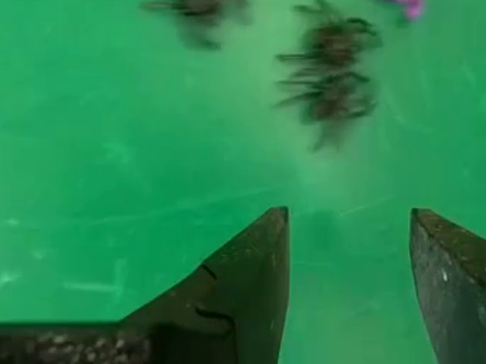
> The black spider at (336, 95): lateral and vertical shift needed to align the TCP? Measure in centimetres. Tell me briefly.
0.1cm to the left and 1.8cm up should do it.
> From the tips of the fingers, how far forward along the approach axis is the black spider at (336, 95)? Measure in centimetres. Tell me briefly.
Still 5.7cm.
